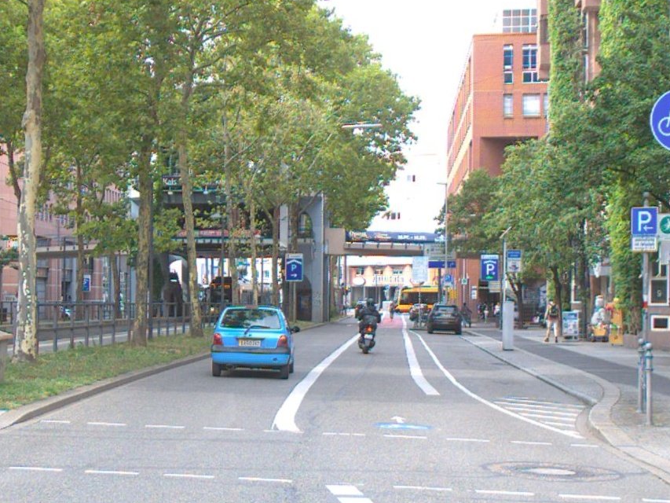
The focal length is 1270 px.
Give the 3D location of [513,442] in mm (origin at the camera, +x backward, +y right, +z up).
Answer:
(-14712, 2019, -2083)

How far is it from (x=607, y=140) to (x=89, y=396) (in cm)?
1758

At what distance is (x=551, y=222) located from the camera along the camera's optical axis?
53817mm

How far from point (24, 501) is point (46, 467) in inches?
73.8

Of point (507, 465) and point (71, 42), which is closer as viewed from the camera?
point (507, 465)

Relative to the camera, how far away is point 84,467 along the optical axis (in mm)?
11471

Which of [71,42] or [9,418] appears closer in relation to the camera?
[9,418]

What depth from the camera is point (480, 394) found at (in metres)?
22.2

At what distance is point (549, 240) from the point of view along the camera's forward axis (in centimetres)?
6000

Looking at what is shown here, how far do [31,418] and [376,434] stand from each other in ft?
14.0

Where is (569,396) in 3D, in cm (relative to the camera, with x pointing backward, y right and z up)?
(-2243, 402, -240)

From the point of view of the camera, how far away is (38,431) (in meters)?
14.0

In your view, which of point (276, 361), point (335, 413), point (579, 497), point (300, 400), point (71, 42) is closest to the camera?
point (579, 497)

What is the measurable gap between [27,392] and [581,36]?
5225cm

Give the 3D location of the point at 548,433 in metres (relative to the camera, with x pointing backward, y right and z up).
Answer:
(-15.93, 2.61, -2.14)

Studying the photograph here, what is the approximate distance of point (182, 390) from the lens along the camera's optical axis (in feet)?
68.9

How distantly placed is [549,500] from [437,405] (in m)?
8.84

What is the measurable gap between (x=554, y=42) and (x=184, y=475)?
58.3 m

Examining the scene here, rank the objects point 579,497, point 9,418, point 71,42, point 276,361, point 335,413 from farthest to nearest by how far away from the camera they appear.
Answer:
point 71,42, point 276,361, point 335,413, point 9,418, point 579,497

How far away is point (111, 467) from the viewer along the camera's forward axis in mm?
11555

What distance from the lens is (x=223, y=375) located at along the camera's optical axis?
2489 cm

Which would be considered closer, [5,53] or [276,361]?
[276,361]

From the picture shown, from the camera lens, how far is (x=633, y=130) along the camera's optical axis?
3138cm
